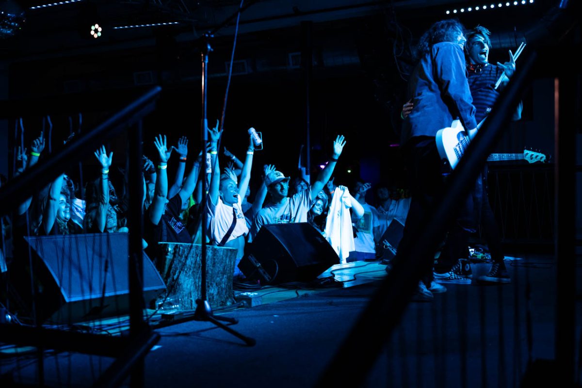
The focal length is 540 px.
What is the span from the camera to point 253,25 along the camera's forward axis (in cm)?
1137

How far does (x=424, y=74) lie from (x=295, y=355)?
7.52 ft

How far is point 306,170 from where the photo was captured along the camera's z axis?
812 cm

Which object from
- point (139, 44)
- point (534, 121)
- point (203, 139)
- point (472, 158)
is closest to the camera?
point (472, 158)

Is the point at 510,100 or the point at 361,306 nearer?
the point at 510,100

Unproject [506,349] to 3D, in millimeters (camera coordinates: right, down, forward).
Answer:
(947, 683, 2367)

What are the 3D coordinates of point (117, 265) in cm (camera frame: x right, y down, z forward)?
(-116, 47, 360)

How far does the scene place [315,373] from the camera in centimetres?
215

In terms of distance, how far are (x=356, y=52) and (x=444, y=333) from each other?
7.97 meters

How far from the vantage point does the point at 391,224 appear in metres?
7.96

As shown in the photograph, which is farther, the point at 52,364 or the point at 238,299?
the point at 238,299

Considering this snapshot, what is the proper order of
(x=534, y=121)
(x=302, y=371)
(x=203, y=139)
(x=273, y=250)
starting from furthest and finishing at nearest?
(x=534, y=121) → (x=273, y=250) → (x=203, y=139) → (x=302, y=371)

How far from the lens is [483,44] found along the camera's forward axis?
4.55 metres

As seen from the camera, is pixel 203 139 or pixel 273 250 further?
pixel 273 250

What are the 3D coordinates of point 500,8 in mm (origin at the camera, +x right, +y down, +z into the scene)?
(3336, -2943, 8570)

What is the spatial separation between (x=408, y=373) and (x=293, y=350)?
0.63 m

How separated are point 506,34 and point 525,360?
7.75 meters

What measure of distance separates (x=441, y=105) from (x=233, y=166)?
153 inches

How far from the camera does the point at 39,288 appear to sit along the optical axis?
330 centimetres

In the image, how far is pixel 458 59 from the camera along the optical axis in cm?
365

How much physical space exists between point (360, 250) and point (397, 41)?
139 inches

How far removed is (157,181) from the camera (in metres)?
4.76

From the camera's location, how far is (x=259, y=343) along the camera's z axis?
8.82 ft
